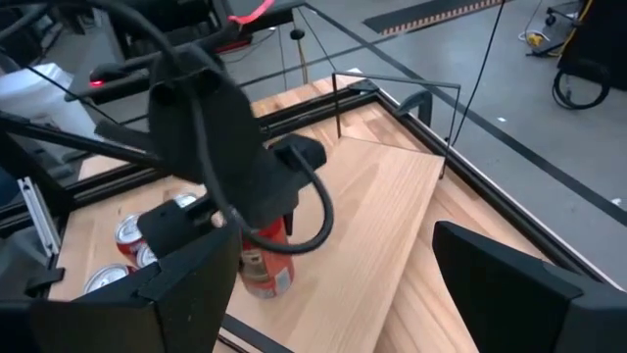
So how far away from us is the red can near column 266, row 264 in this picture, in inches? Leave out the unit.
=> 13.3
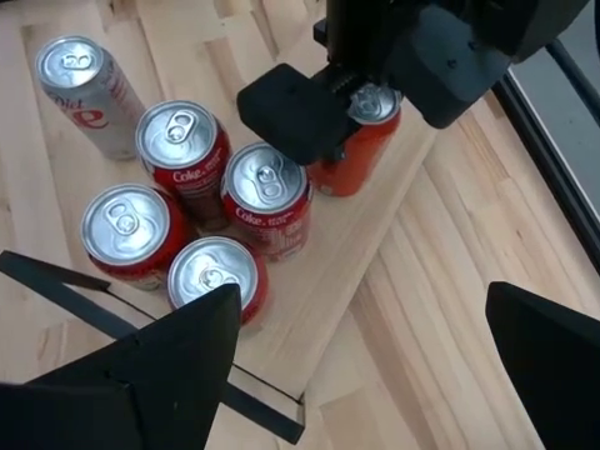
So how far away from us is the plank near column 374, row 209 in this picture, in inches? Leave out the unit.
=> 15.9
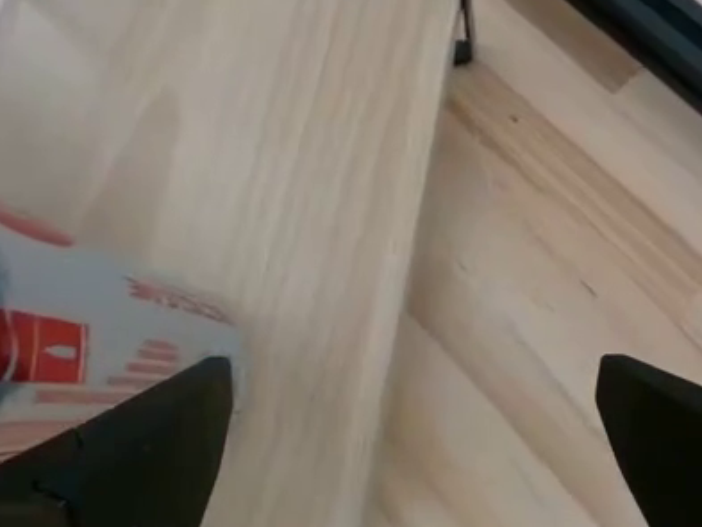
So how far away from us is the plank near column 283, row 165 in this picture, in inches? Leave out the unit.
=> 8.0
